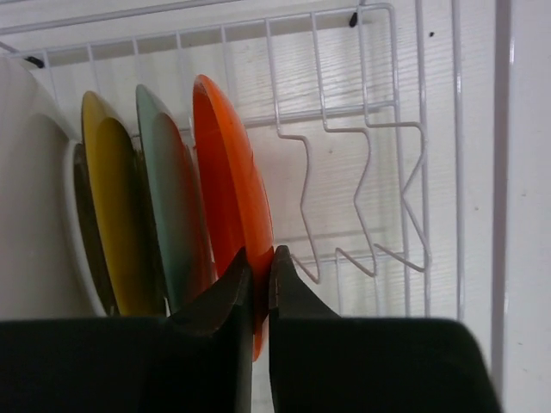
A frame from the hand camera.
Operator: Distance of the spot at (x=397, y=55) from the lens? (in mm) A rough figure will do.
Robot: Depth: 240 millimetres.
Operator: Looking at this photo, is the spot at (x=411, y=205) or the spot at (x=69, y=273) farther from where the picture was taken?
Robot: The spot at (x=411, y=205) is more distant.
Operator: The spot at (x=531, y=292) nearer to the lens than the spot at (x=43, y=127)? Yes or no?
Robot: no
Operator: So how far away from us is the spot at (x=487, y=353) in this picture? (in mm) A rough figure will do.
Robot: Roughly 292 millimetres from the viewpoint.
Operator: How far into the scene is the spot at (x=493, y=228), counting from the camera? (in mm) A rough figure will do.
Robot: Somewhere near 267 millimetres.
